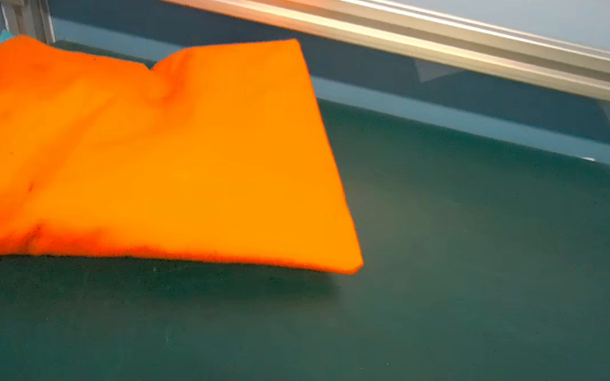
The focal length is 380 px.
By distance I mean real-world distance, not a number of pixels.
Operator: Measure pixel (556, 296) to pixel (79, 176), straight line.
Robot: around 29.9cm
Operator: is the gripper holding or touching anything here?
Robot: No gripper fingers are visible in the frame, so I can't see it holding or touching anything.
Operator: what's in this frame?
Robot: A bright orange piece of fabric lies on a dark green surface, with metal rails running along the back.
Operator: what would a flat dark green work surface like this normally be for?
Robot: It's normally for setting things down and working on them.
